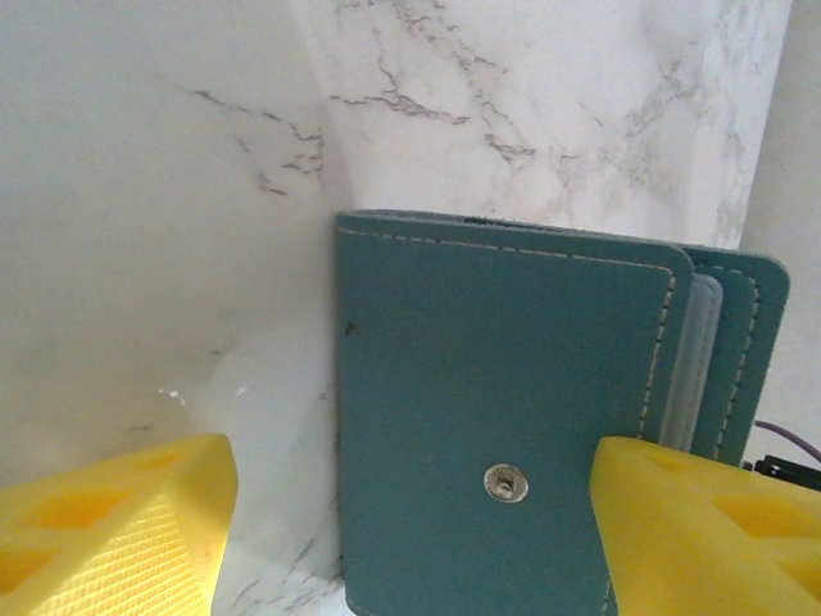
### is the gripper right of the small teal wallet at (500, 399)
no

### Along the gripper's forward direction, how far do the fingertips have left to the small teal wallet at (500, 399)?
Approx. 8 mm.

